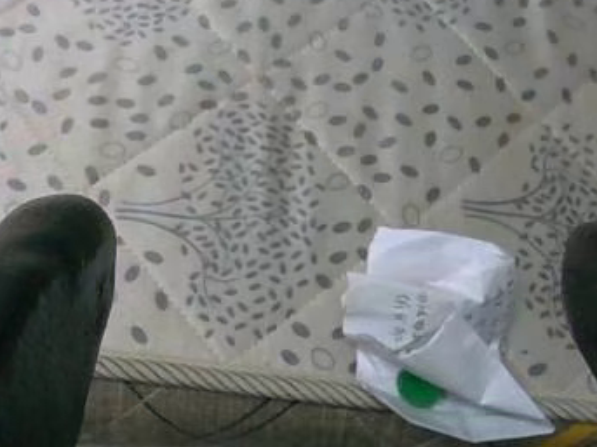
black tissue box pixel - not visible
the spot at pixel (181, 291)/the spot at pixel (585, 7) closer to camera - the spot at pixel (181, 291)
